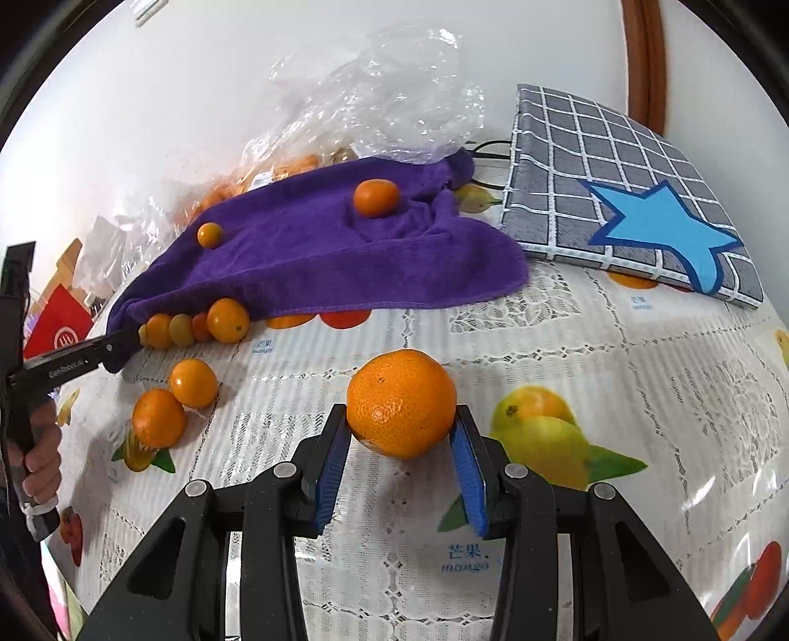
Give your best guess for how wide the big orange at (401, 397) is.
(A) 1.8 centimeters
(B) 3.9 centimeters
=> (B) 3.9 centimeters
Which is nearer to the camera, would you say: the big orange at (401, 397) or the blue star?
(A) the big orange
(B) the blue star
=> (A) the big orange
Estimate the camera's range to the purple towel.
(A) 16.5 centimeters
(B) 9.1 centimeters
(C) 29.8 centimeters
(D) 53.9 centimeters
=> (A) 16.5 centimeters
